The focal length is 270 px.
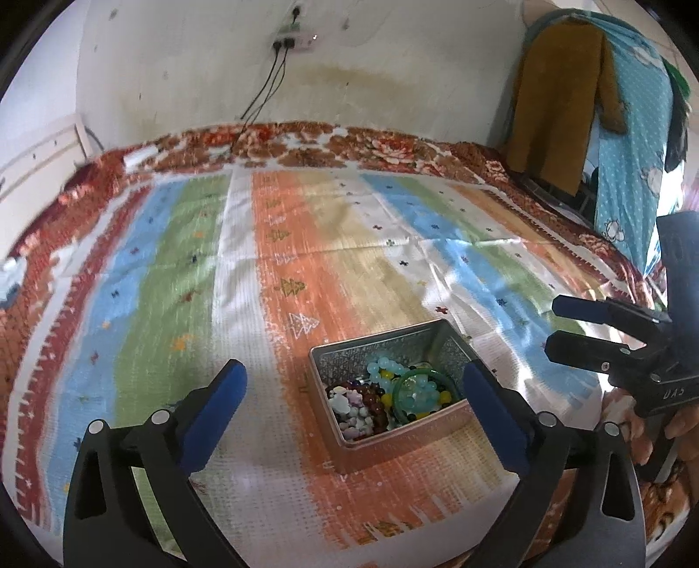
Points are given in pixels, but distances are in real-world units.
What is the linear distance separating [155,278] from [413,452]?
0.397 meters

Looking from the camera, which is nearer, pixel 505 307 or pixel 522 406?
pixel 522 406

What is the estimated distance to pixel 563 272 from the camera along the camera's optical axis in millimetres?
531

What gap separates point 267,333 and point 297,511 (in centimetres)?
19.3

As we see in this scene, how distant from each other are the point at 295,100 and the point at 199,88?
39.9 cm

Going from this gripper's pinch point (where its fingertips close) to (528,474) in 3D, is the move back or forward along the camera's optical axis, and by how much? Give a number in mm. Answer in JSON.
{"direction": "back", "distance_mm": 84}

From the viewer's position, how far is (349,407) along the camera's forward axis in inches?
8.99

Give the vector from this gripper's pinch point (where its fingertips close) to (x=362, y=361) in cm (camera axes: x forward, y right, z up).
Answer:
(11.5, 0.8, -3.4)

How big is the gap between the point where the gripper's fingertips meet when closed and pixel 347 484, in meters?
0.132

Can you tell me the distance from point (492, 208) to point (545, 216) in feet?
1.051

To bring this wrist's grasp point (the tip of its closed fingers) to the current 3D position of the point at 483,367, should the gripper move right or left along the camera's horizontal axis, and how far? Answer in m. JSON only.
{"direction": "right", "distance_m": 0.053}

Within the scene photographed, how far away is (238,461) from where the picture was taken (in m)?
0.173

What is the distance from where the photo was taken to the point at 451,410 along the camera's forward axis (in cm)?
17.6

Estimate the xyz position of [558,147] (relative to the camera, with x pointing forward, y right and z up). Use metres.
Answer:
(0.790, 0.890, 0.611)

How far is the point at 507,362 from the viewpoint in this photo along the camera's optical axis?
0.944 ft

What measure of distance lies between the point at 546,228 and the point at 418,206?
0.549 metres

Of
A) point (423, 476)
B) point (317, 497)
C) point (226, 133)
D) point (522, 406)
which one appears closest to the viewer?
point (522, 406)

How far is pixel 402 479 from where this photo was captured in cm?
18.1

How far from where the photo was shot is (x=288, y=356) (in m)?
0.274

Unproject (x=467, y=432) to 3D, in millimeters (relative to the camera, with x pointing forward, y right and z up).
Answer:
(219, 111, -141)

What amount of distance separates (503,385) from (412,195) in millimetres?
575

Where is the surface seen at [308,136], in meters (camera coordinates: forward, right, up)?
(0.900, -0.174, 0.583)

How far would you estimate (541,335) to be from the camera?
13.58 inches

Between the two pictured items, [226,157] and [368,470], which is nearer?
[368,470]

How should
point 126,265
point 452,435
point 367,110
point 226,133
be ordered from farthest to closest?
point 367,110, point 226,133, point 126,265, point 452,435

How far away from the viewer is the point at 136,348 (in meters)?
0.225

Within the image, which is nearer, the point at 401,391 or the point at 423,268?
the point at 401,391
